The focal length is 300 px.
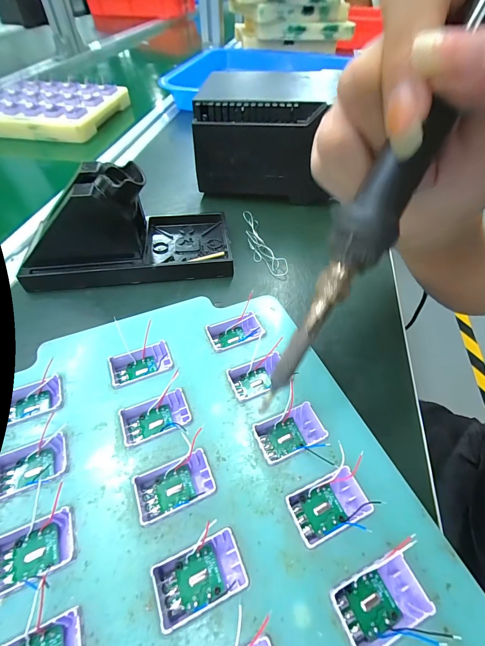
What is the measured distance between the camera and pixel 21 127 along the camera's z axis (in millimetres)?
433

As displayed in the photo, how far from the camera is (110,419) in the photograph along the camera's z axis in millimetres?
144

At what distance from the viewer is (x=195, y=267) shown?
9.40 inches

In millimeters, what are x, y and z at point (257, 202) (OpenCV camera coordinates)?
(16, -128, 323)

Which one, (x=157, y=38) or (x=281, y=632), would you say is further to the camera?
(x=157, y=38)

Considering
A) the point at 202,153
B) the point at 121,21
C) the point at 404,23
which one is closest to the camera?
the point at 404,23

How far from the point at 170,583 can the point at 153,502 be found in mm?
29

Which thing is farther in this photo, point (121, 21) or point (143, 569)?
point (121, 21)

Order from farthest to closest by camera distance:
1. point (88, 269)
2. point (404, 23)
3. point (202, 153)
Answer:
point (202, 153) > point (88, 269) > point (404, 23)

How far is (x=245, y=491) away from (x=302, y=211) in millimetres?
272

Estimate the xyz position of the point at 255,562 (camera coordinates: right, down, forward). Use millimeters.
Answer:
(5, 87, 111)

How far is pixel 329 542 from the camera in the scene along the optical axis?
11.6 centimetres

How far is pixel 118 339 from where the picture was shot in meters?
0.173

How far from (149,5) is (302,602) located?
1.601m

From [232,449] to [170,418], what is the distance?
37mm

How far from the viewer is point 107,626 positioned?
0.100m

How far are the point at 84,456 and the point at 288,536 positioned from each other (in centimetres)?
9.2

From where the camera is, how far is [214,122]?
10.68 inches

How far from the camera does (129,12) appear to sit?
1.099 metres

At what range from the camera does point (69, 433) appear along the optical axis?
14.0 centimetres

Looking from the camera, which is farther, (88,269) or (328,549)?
(88,269)

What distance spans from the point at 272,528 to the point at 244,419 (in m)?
0.045

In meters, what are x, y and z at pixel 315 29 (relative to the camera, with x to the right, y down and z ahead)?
(0.146, -0.583, 0.605)
